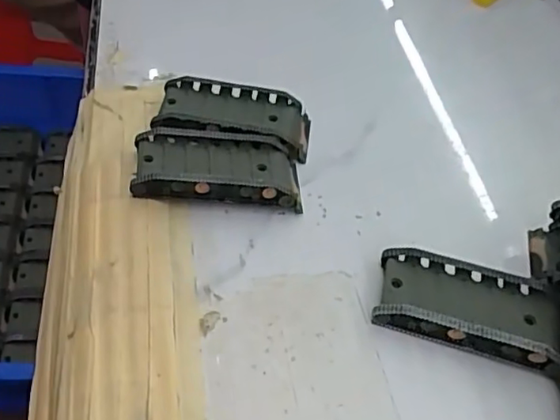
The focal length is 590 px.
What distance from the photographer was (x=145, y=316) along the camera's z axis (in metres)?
0.277

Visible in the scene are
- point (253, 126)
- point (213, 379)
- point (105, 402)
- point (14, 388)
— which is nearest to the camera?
point (105, 402)

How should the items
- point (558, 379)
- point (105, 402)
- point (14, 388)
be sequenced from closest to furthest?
point (105, 402) → point (558, 379) → point (14, 388)

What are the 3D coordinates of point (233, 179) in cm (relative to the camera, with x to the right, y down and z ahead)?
(-2.6, -1.7, 32.5)

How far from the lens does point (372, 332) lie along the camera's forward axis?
0.303m

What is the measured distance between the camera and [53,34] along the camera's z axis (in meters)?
1.304

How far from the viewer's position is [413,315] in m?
0.295

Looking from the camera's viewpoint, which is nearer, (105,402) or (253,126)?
(105,402)

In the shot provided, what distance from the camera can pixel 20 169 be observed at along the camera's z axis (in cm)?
61.8

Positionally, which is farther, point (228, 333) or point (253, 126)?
point (253, 126)

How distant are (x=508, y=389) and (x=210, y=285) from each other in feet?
0.501

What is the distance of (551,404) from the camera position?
29.3cm

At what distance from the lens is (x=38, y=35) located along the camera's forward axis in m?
1.306

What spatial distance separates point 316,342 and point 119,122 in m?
0.190

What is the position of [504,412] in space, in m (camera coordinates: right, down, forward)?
(0.103, 0.095, 0.287)

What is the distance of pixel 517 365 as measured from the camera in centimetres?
30.3

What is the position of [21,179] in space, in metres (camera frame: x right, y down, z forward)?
(-0.281, -0.034, 0.613)

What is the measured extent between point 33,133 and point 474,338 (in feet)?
1.776

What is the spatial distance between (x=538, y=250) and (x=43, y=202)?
1.518ft

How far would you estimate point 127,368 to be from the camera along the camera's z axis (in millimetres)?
256

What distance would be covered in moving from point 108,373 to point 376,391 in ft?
0.413

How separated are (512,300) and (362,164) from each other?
4.76 inches

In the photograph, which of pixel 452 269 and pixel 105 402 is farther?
pixel 452 269
